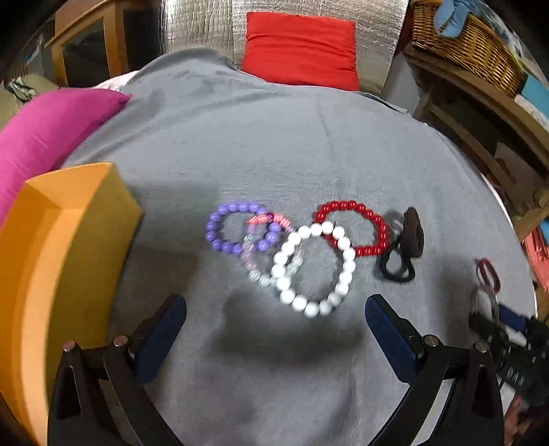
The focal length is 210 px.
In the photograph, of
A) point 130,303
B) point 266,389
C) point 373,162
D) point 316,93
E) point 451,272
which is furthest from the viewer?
point 316,93

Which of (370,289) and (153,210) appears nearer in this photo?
(370,289)

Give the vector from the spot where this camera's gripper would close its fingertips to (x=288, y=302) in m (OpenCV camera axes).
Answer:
(0.010, 0.011, 0.008)

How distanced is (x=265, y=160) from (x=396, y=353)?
0.21 m

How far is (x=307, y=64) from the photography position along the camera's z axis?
1.645ft

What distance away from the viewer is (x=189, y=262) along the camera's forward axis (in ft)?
0.50

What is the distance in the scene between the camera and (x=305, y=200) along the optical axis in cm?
19.0

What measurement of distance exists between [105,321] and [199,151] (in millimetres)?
208

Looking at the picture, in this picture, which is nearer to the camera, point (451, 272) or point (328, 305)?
point (328, 305)

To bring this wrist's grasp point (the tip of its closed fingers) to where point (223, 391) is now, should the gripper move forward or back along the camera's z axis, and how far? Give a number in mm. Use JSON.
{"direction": "back", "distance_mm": 29}

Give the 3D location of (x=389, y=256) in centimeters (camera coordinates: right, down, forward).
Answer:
(10.0, 1.8, 16.2)

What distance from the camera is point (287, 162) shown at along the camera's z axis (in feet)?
0.73

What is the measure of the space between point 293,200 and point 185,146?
0.536 feet

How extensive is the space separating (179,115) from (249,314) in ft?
1.11

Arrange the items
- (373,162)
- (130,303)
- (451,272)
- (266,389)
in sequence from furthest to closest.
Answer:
1. (373,162)
2. (451,272)
3. (130,303)
4. (266,389)

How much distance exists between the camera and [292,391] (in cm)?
10.4

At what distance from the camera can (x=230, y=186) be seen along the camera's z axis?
196 mm

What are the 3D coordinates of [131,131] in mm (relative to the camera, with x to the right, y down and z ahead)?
(-237, -172, 259)

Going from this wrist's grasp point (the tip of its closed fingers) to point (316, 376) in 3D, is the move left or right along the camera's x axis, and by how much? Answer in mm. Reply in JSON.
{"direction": "right", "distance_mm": 27}

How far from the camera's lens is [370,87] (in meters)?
0.69

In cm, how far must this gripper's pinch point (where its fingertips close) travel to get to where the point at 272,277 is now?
1.7

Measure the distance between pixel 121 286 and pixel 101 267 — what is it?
3.0cm

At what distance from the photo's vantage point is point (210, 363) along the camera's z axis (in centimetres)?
11.2

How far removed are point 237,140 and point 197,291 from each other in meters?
0.19

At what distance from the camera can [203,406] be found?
0.306ft

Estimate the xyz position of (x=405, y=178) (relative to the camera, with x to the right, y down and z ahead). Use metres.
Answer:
(0.172, -0.074, 0.231)

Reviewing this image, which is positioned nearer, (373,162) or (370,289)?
(370,289)
